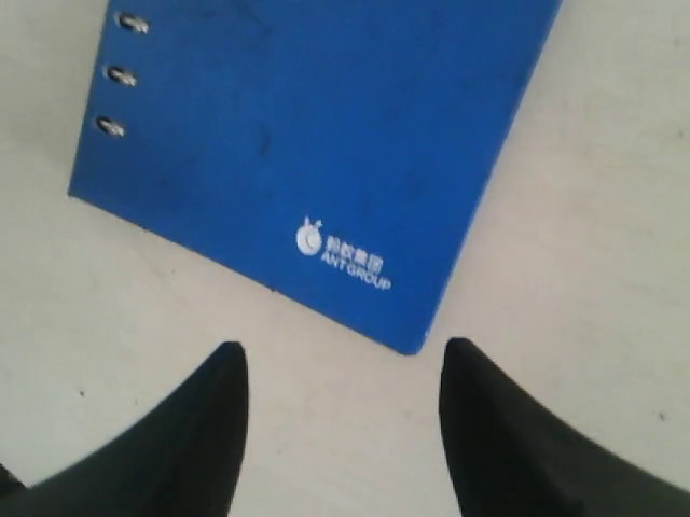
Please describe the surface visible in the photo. The surface is pale and off-white, with small dark specks scattered across it.
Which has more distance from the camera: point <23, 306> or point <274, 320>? Point <23, 306> is further.
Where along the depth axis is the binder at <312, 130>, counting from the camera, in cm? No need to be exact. 18cm, roughly.
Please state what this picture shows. The picture shows a blue ring-bound notebook or binder with a white Ant Group logo lying on a pale speckled surface, with two dark gripper fingers at the bottom of the view.
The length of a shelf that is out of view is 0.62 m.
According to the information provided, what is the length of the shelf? The length of the shelf is 0.62 m.
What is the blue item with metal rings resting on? A pale, speckled surface
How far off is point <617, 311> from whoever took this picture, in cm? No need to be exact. 16cm or so.
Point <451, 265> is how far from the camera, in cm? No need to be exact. It's about 17cm away.
